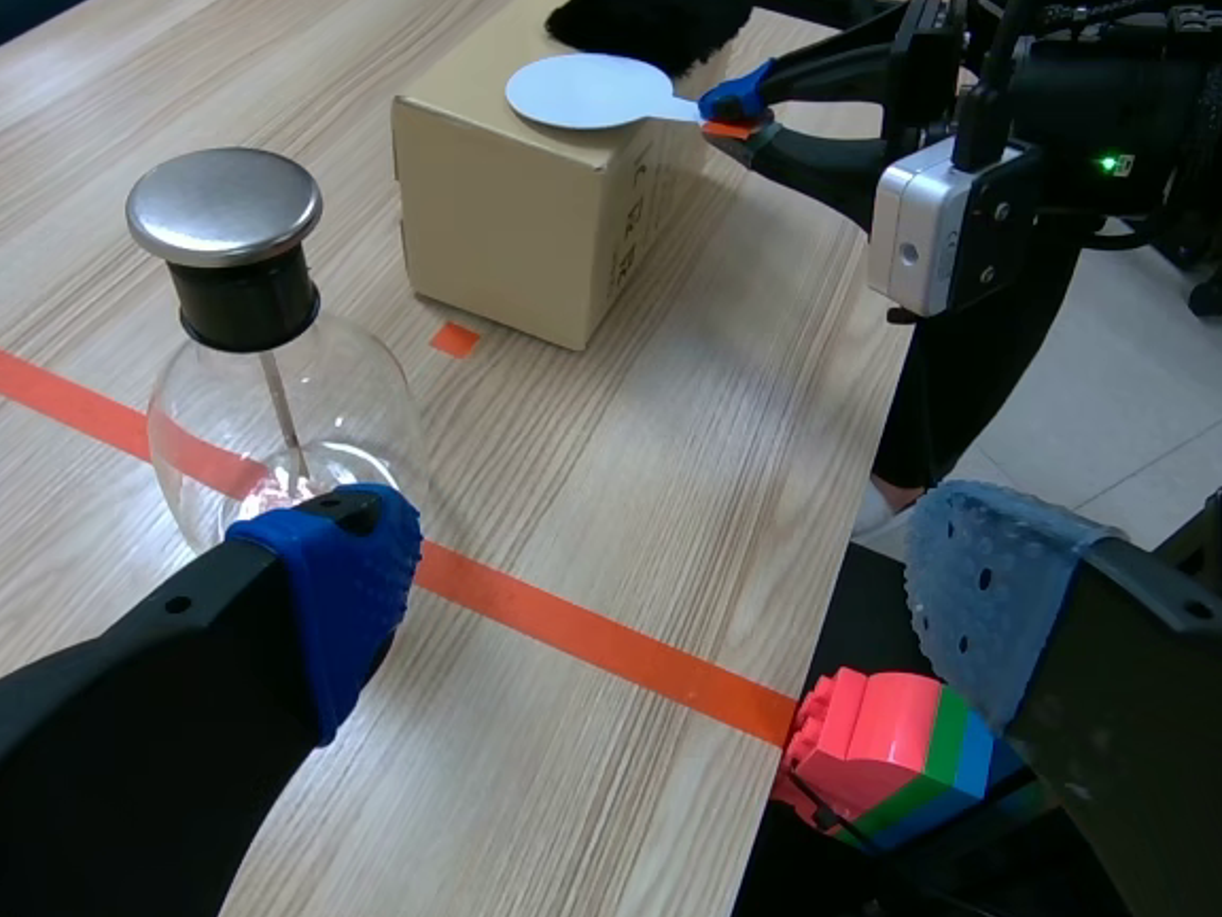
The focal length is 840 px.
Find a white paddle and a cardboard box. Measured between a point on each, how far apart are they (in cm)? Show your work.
White paddle: pixel (569, 92), depth ≈ 35.1 cm
Cardboard box: pixel (531, 223), depth ≈ 35.6 cm
Gap in the image plane ≈ 5.7 cm
Depth gap = 35.6 - 35.1 = 0.5 cm
Total distance = sqrt(gap in the image plane^2 + depth gap^2) = sqrt(5.7^2 + 0.5^2) = 5.7 cm
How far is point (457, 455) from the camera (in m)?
0.369
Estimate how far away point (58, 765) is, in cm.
6.5
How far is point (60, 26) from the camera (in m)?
0.550
